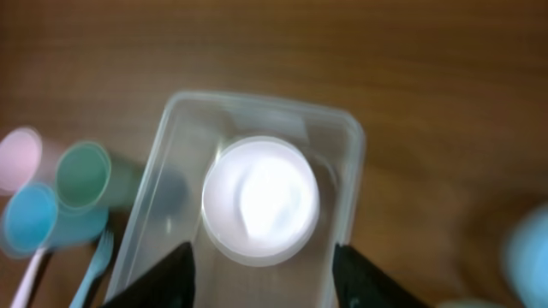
### To centre the blue cup at (x=37, y=226) in a zoomed-in view, which direction should the view window pan, right or left?
A: right
B: left
B: left

### Trimming the image from the top edge downward, which of the green cup at (x=98, y=176) or the blue cup at (x=37, y=226) stays visible longer?
A: the blue cup
B: the green cup
A: the blue cup

### If a horizontal line sweeps down the photo from its top edge, which would it touch first, the green cup at (x=98, y=176) or the blue cup at (x=37, y=226)?
A: the blue cup
B: the green cup
B: the green cup

